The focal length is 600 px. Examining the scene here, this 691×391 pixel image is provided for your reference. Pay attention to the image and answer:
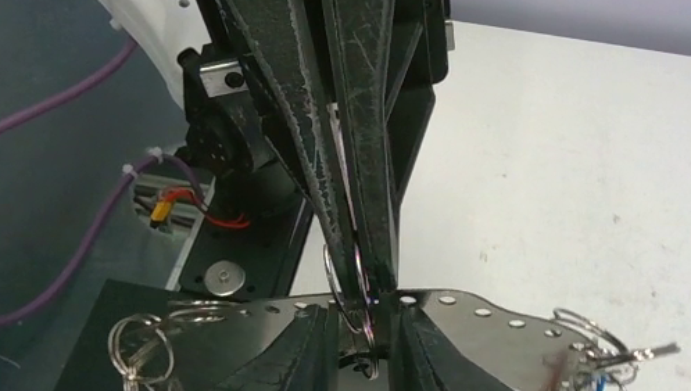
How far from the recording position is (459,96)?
0.57 metres

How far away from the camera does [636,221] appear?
484 millimetres

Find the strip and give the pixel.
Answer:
[484, 329]

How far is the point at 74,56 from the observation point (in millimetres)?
605

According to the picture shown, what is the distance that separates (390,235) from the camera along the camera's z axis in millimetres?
133

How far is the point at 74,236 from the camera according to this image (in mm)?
477

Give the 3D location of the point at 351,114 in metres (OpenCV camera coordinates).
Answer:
(0.002, -0.017, 0.134)

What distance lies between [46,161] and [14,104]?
8.3cm

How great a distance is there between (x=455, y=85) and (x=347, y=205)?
471 mm

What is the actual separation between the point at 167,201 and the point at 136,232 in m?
0.04

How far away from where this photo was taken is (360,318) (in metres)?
0.14

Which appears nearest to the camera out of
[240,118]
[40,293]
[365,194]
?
[365,194]

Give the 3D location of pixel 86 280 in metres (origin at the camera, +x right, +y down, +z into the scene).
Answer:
(-0.192, 0.064, 0.452)

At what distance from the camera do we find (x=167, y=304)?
17.10 inches

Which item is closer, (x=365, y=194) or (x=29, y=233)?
(x=365, y=194)

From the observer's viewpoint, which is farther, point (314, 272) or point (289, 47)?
point (314, 272)

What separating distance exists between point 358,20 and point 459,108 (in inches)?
17.49

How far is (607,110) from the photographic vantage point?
22.13 inches
